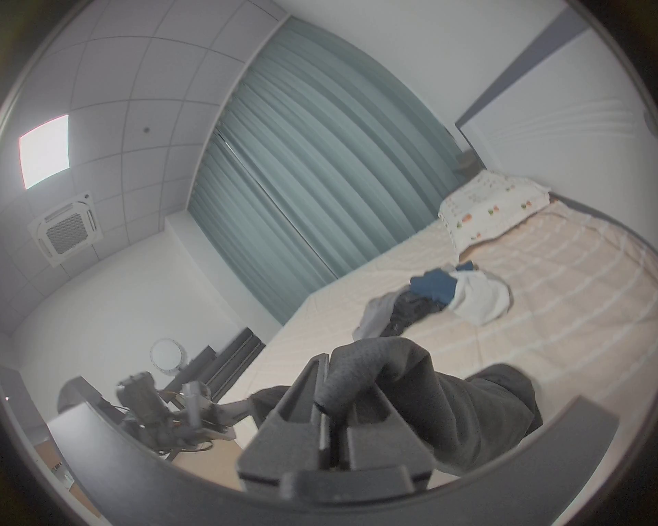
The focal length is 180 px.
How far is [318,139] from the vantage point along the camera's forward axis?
1436 millimetres

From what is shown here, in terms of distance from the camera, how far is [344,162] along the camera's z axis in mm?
1456

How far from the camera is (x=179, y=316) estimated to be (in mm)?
2128

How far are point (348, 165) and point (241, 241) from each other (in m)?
1.83

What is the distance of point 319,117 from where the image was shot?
1333 millimetres

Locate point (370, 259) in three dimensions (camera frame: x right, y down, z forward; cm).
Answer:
(43.2, -3.8, 179.2)

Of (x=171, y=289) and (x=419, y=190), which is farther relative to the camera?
(x=171, y=289)

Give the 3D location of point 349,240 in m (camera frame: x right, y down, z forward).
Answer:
(0.210, -0.226, 1.793)

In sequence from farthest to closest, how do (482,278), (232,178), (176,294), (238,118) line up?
(176,294) > (232,178) > (238,118) > (482,278)

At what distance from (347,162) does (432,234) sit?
0.97 metres

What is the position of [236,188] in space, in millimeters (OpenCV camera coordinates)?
(-1180, -957, 2032)

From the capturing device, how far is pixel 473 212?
1.881 ft

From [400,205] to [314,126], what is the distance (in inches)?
42.19

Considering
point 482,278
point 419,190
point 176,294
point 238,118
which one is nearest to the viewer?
point 482,278

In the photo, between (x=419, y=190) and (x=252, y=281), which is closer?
(x=419, y=190)

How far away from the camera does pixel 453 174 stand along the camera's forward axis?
1.17m

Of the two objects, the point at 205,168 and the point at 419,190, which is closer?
the point at 419,190

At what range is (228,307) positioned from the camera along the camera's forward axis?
259.5cm

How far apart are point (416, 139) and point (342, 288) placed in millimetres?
1353

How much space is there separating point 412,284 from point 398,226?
3.662 feet

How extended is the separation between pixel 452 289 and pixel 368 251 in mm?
1382

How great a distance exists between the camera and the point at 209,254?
105.92 inches

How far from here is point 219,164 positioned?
196.6 cm
